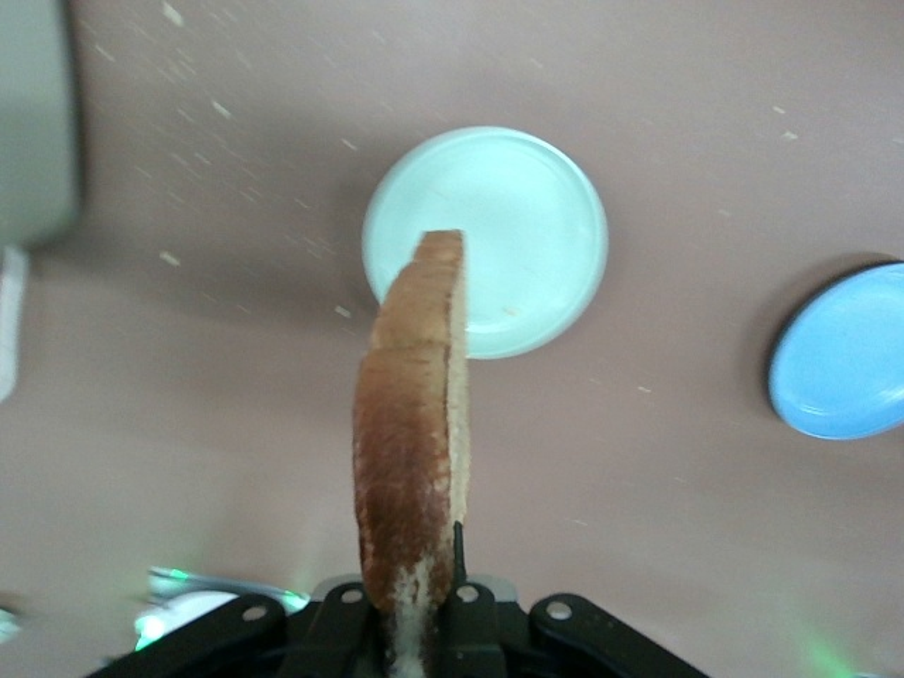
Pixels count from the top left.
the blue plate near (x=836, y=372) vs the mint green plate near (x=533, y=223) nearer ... the mint green plate
